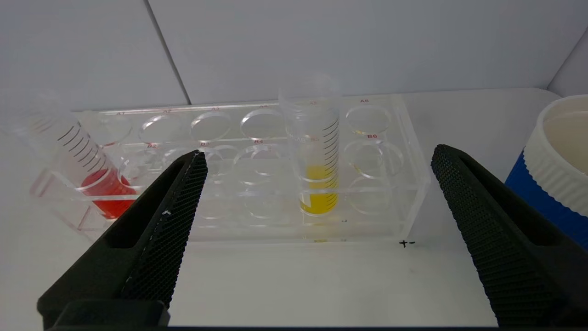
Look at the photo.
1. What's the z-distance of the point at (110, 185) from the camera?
19.8 cm.
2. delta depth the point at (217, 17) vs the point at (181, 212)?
16.8 cm.
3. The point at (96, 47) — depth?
29.2 cm.
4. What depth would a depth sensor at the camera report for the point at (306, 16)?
26.8 cm.
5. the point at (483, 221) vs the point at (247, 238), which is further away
The point at (247, 238).
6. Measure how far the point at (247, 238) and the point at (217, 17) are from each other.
19.7 cm.
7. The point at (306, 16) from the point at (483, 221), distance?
23.9 cm.
